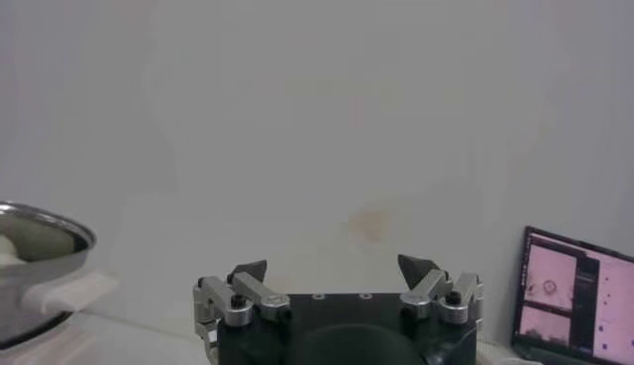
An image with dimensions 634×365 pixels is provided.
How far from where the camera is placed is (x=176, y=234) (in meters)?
0.656

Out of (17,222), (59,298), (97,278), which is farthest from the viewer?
(17,222)

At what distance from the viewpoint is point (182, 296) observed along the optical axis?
0.646 meters

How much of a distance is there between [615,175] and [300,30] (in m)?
0.761

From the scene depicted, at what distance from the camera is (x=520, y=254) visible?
70.2cm

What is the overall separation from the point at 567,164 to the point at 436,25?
417mm

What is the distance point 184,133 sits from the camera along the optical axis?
672 millimetres

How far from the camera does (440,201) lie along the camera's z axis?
2.259 ft

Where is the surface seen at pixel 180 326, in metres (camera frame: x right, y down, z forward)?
(-0.275, 0.273, 0.643)

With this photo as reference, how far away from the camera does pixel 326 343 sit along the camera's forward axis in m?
0.127

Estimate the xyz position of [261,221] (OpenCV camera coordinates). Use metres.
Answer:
(-0.118, 0.067, 0.661)

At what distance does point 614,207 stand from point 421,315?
0.837m

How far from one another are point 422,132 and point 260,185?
355mm

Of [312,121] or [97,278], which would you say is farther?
[312,121]

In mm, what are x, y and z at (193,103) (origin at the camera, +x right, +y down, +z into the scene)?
(-260, -175, 673)

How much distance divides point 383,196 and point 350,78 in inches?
9.96

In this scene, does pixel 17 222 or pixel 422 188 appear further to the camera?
pixel 422 188

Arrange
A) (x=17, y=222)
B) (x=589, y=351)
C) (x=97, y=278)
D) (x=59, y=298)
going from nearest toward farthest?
(x=59, y=298)
(x=97, y=278)
(x=17, y=222)
(x=589, y=351)

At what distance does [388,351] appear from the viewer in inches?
4.82

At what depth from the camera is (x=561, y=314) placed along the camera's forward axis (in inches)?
26.36

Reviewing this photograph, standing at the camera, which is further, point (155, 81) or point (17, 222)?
point (155, 81)

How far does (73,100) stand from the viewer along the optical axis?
665 millimetres

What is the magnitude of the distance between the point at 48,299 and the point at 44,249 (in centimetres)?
19.0
